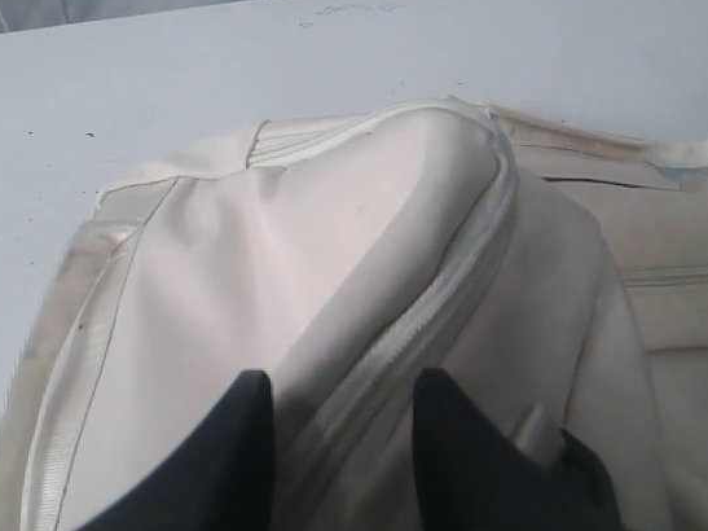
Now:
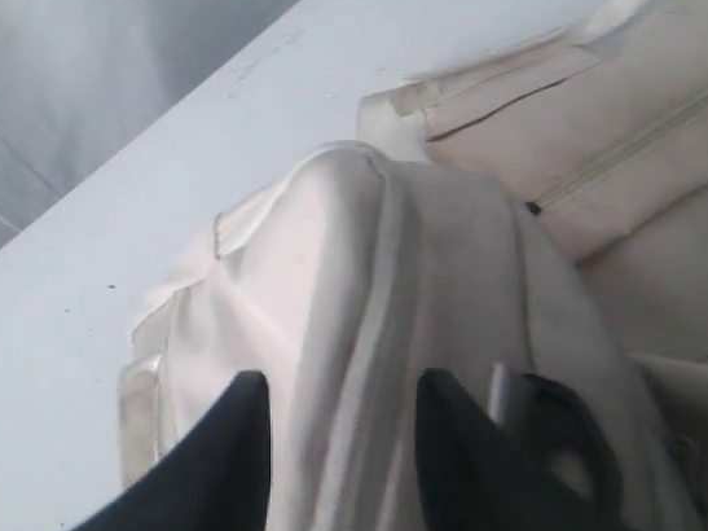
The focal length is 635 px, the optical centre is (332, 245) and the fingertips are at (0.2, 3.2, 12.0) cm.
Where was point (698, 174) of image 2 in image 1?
out of view
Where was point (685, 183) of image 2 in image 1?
[704, 335]
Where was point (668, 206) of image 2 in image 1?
[678, 348]
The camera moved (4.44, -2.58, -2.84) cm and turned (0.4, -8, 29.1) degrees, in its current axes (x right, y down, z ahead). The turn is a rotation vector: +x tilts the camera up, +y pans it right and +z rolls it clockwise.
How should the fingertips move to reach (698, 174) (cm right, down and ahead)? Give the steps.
In image 1: out of view, so can't triangulate
Depth ≈ 29.6 cm
Right of the camera ≈ 16.8 cm
Down from the camera ≈ -3.3 cm
Offset = (right, down, depth) − fingertips = (16.8, -3.3, 29.6) − (0.2, 3.2, 12.0) = (16.6, -6.5, 17.6) cm
Would closing now pinch that exact spot? no
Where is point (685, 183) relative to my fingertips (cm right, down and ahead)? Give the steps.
In image 1: (704, 335)
Lens distortion: small
Without the rotation = (704, 335) rotated by (-0.4, 8, -29.1) degrees = (829, 113)
Disparity in x = 829 − 685 = 144 px
Pixels from centre = 829 − 332 = 497 px
Depth = (focal length × move right − pixels from centre × move ahead) / disparity = (635 × 4.44 − 497 × (-2.84)) / 144 = (2819.4 − (-1411.48)) / 144 = 4230.88 / 144 = 29.4 cm
Right of the camera ≈ 16.1 cm
Down from the camera ≈ -2.9 cm
Offset = (right, down, depth) − fingertips = (16.1, -2.9, 29.4) − (0.2, 3.2, 12.0) = (15.9, -6.1, 17.4) cm
Would closing now pinch that exact spot? no
